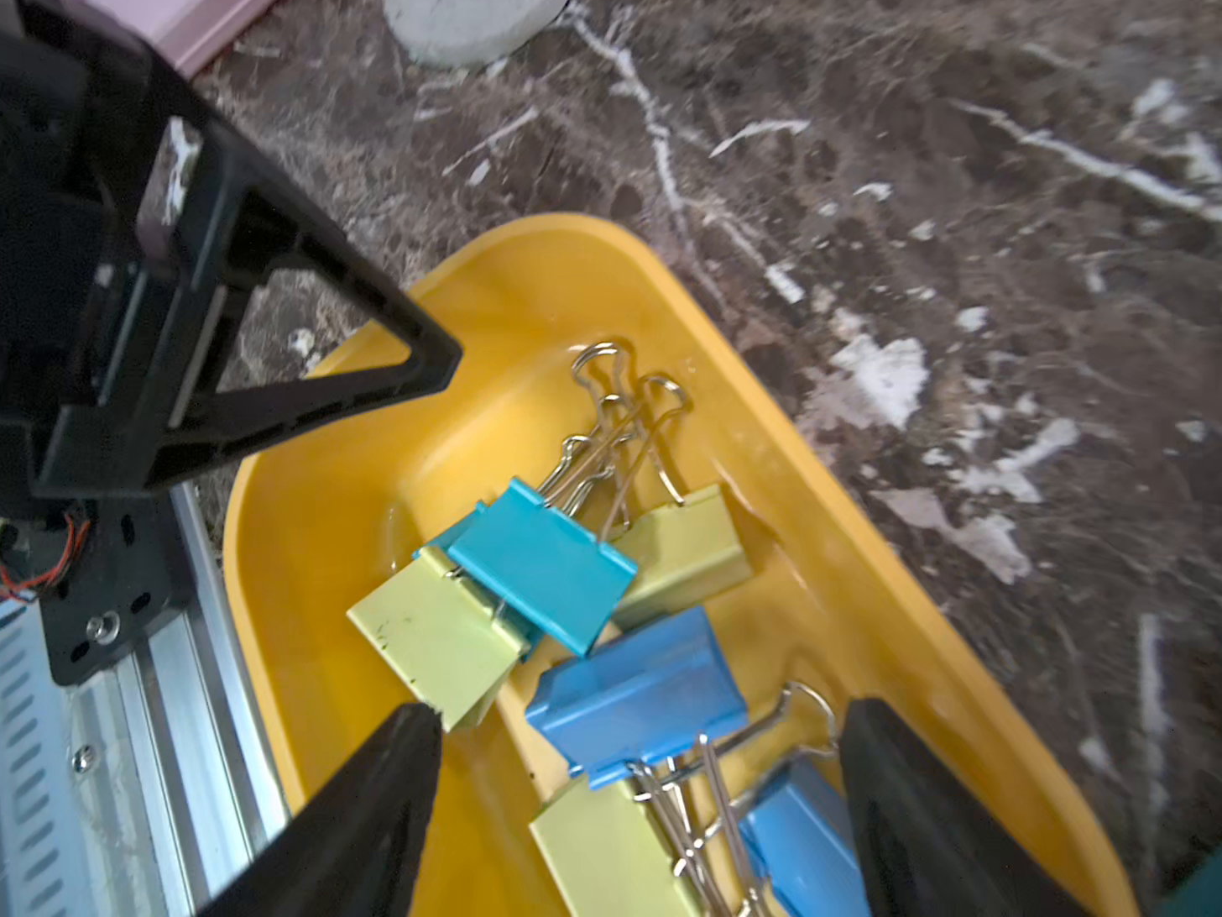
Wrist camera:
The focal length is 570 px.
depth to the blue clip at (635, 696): 15.2 cm
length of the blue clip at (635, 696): 5.4 cm
